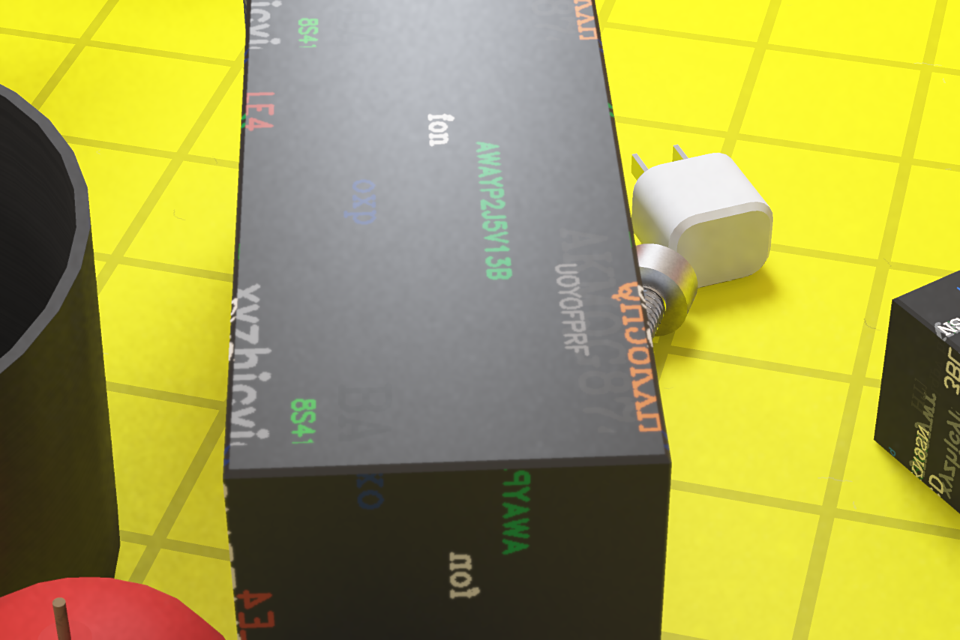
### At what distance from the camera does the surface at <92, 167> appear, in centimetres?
70.6 cm

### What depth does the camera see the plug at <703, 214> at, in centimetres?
64.4 cm

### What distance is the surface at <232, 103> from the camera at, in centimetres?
73.3 cm

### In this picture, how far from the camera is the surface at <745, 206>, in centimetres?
64.8 cm

